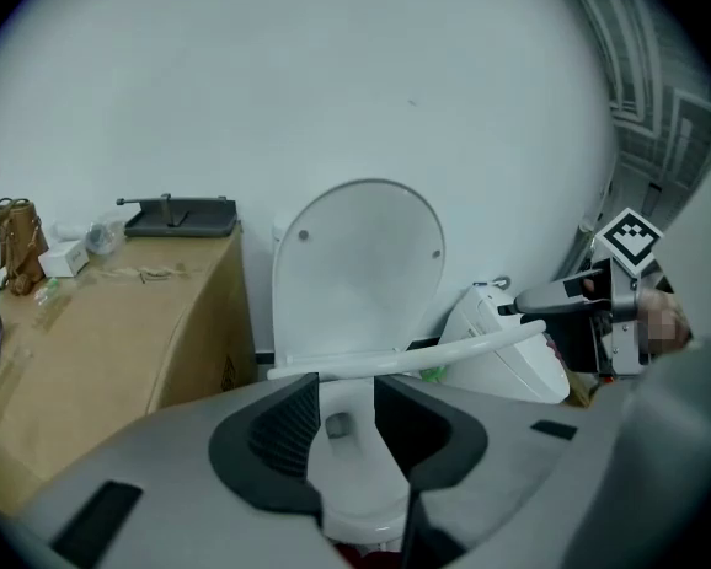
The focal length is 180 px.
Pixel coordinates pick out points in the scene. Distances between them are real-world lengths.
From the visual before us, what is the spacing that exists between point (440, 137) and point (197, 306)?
68.6cm

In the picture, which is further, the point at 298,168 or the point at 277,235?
the point at 298,168

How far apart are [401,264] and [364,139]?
327 mm

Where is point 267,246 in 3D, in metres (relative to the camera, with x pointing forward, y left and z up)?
(0.483, 0.245, 0.107)

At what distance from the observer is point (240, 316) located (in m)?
0.46

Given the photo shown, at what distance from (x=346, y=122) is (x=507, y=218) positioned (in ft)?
2.57

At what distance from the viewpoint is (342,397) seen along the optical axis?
49.2 cm

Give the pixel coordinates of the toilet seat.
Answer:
[443,354]

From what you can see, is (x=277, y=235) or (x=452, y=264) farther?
(x=452, y=264)

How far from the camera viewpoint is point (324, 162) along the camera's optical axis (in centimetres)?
39.8

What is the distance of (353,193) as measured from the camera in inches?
10.49

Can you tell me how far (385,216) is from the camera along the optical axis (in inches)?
11.90

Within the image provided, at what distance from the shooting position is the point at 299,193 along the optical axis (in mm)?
425

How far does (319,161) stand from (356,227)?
0.795 ft

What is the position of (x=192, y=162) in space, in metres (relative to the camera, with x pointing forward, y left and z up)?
(0.291, 0.368, 0.280)

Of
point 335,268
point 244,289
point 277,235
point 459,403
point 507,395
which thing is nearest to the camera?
point 459,403

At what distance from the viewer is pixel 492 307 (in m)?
0.70

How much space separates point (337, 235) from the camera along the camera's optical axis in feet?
0.96
